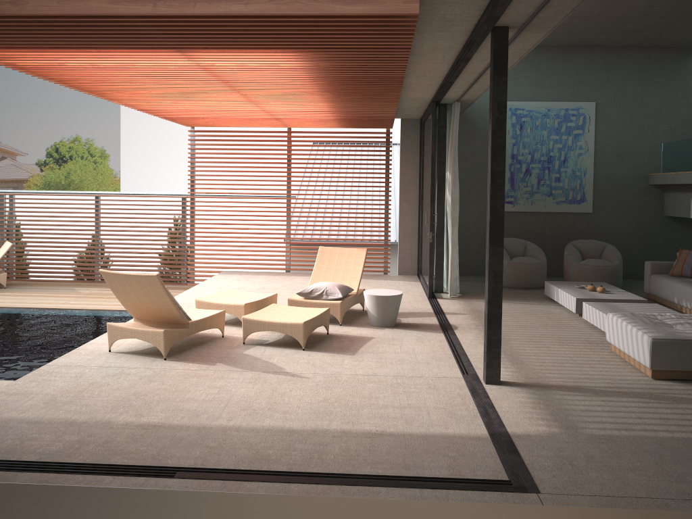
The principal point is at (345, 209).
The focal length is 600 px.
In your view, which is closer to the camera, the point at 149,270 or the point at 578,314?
the point at 578,314

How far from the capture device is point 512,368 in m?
5.42

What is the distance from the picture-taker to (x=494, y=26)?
486cm

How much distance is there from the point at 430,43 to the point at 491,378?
3.00 metres

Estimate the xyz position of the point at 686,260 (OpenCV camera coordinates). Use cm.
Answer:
(491, 74, 861)

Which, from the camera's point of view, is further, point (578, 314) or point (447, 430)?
point (578, 314)

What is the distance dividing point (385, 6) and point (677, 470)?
3.33 metres

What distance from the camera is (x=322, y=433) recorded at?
3973 mm

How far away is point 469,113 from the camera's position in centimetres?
1122

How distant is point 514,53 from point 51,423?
5011 mm

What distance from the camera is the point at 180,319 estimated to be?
5.85 m

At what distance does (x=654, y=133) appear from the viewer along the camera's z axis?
11.0 m

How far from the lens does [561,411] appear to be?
14.3 feet

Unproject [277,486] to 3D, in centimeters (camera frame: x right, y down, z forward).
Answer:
(-37, 149, 322)

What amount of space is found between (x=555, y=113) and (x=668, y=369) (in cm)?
686

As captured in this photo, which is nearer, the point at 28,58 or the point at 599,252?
the point at 28,58

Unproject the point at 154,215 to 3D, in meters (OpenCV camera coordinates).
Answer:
(-6.09, 0.21, 18.98)

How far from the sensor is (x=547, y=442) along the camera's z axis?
3836mm

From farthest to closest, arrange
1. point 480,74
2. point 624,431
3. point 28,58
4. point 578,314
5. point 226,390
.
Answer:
1. point 578,314
2. point 480,74
3. point 28,58
4. point 226,390
5. point 624,431

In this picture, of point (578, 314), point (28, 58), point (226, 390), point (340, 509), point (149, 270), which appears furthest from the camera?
point (149, 270)

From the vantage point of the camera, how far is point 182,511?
4.28 feet

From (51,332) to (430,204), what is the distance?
5480mm

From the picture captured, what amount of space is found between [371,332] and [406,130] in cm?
540
